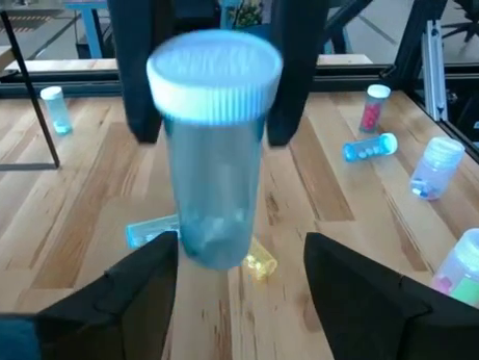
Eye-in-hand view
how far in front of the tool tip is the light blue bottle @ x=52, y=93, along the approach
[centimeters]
About 36.6 centimeters
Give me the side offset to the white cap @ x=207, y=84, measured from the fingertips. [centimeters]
Left 1.2 centimeters
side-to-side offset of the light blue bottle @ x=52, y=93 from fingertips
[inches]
Left 9.1 inches
